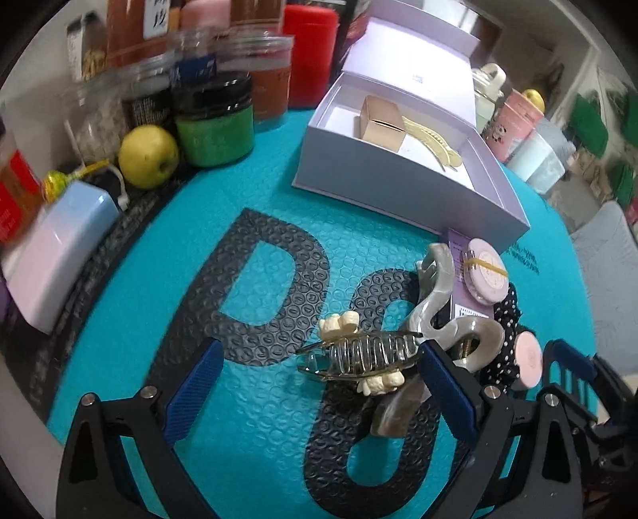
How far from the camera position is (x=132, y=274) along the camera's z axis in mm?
130

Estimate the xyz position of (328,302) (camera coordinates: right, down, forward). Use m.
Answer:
(0.007, 0.020, 0.151)

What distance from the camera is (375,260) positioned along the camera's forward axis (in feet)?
0.570

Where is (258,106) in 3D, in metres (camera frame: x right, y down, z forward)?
(-0.060, -0.167, 0.204)

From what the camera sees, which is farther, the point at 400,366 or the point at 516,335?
the point at 516,335

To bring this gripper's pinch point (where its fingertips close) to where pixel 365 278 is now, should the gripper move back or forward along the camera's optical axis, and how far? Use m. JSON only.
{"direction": "forward", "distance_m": 0.034}

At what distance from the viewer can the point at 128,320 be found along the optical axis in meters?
0.115

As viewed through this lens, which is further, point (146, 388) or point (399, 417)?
point (399, 417)

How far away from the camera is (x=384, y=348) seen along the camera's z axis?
0.105 meters

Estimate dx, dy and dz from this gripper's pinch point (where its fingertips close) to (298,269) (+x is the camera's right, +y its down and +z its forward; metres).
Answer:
(-0.012, -0.035, 0.027)

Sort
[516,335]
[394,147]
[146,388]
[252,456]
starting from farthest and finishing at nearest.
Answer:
[394,147] → [516,335] → [252,456] → [146,388]

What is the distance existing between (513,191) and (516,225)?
0.061 meters

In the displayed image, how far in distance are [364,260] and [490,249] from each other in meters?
0.114

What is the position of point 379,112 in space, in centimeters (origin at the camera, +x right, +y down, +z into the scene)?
(7.0, -17.9, 23.1)

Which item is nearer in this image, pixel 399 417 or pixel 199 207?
pixel 399 417

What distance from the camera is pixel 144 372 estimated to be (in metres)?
0.103

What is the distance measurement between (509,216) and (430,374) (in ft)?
0.548

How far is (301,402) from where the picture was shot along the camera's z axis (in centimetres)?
11.6

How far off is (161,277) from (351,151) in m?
0.155

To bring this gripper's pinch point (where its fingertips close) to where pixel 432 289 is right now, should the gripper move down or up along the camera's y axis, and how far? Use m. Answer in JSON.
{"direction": "up", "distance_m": 0.023}

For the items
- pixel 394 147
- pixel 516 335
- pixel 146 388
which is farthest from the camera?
pixel 394 147

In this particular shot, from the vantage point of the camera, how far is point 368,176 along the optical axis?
0.568 feet

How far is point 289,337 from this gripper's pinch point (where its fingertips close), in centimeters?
1.6

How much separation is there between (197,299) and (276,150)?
16.3 centimetres

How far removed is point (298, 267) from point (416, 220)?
0.113 meters

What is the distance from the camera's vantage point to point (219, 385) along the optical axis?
110mm

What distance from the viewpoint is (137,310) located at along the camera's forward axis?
120mm
